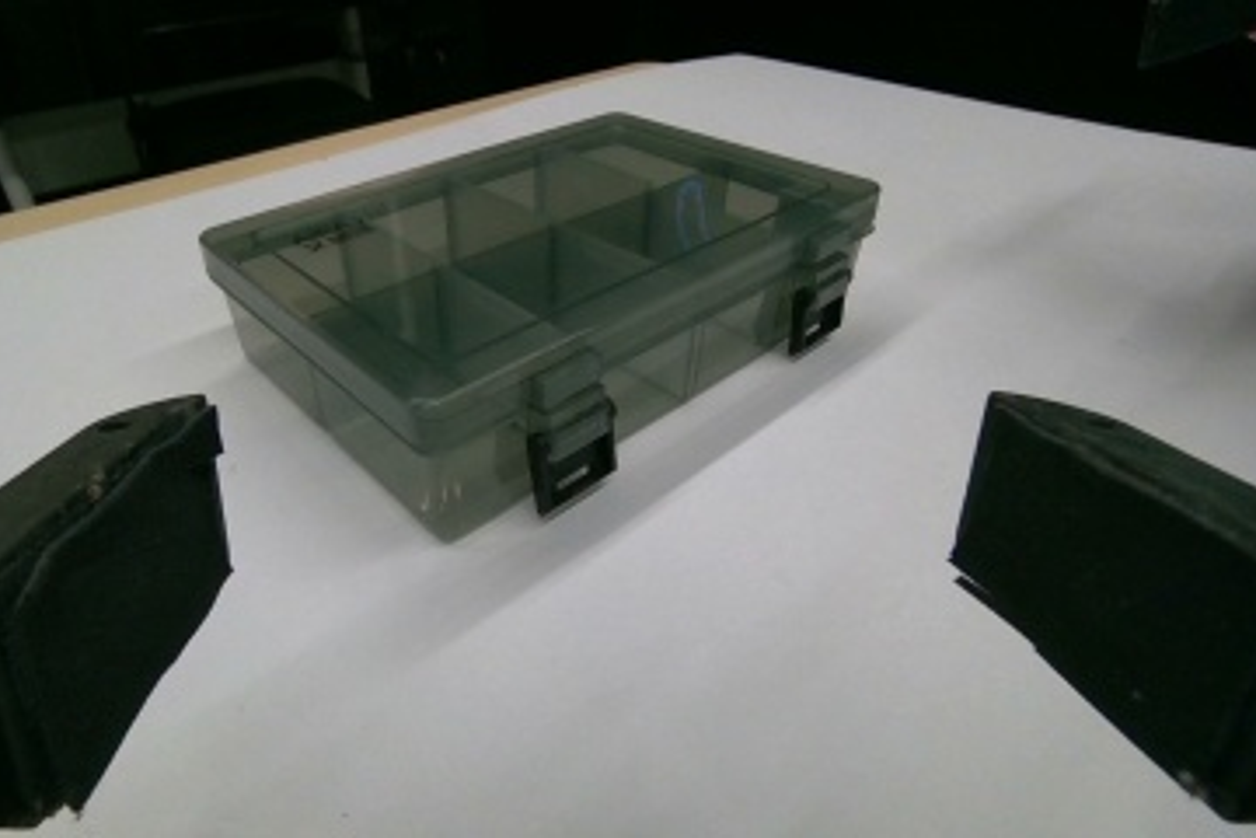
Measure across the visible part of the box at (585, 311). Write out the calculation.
Physical span ≈ 20.9 cm
Opposite edges: (291, 396), (871, 229)
Span in pixels = √((871 - 291)² + (396 - 229)²) = 604 px
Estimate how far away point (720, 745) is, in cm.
15.6
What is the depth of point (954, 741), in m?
0.16
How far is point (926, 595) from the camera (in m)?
0.19
